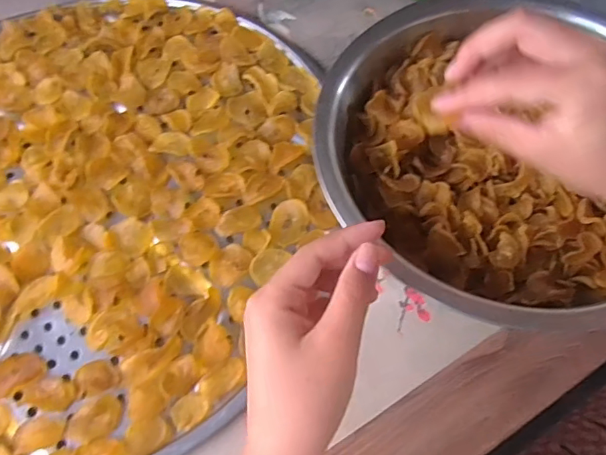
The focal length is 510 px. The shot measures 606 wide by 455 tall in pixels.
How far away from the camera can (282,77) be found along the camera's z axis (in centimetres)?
52.5

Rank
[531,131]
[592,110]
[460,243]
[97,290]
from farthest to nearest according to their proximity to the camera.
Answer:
[97,290]
[460,243]
[531,131]
[592,110]

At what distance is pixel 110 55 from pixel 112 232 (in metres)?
0.218

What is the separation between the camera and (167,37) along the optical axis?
56.3 centimetres

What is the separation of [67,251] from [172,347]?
129mm

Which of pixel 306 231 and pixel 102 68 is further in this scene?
pixel 102 68

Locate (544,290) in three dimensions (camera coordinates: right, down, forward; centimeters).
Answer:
(17.9, 4.7, 36.8)

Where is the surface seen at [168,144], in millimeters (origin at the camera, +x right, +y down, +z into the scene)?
(-129, -81, 495)

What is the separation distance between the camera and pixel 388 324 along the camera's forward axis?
408 mm

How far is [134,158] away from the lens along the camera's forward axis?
0.490m

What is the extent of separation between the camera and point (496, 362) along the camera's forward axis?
0.391m

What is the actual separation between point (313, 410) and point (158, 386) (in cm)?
19.1

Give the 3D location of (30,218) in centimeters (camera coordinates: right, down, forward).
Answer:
(-24.1, -0.9, 46.6)

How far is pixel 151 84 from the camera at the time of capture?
0.529 m

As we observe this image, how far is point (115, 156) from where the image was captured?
492mm

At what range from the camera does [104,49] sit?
560mm

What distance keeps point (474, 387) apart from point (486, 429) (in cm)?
2.9

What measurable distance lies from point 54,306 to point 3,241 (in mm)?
85

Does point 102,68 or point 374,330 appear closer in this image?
point 374,330

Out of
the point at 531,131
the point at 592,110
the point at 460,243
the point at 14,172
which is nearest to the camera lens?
the point at 592,110

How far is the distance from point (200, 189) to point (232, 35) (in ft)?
0.623

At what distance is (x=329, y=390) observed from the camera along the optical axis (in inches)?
9.52
